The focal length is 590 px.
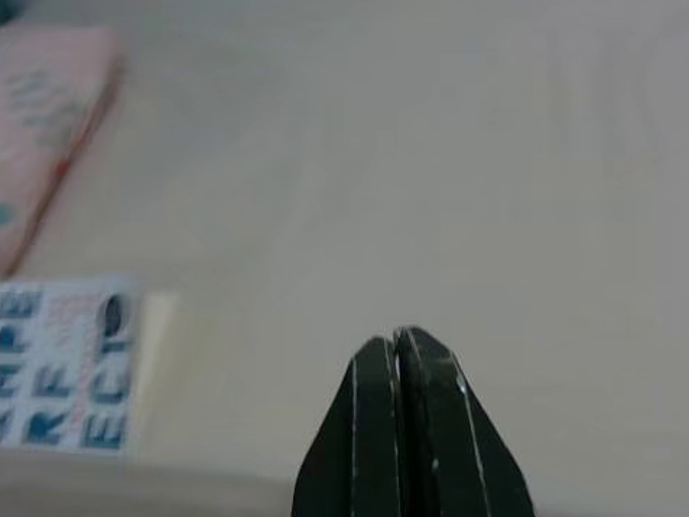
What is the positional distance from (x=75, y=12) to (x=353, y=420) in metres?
1.033

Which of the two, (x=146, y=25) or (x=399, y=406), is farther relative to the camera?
(x=146, y=25)

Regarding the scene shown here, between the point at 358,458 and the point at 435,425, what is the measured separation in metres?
0.011

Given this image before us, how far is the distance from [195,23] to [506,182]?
54.1cm

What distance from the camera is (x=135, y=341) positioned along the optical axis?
452 mm

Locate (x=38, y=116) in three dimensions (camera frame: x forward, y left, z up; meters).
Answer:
(0.684, 0.345, 0.159)

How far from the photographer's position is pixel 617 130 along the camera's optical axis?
1.724 ft

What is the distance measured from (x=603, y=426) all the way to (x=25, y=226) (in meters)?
0.548

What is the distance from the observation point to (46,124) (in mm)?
691

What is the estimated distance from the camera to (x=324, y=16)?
0.785 m

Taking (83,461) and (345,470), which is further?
(83,461)

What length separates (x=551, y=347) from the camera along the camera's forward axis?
0.390 meters

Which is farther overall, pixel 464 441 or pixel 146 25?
pixel 146 25

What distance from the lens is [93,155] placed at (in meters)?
0.663

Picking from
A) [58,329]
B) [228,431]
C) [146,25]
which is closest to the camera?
[228,431]

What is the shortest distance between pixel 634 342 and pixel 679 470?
86mm

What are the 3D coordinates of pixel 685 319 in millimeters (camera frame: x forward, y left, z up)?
(390, -227, -41)

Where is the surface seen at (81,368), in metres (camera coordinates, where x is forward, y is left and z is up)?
(0.440, 0.196, -0.083)

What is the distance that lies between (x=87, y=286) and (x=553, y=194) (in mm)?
391

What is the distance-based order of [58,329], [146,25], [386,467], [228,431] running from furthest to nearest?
1. [146,25]
2. [58,329]
3. [228,431]
4. [386,467]

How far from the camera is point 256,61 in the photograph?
751 mm

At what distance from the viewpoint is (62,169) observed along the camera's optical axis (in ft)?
2.217

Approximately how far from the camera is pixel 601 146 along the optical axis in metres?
0.515
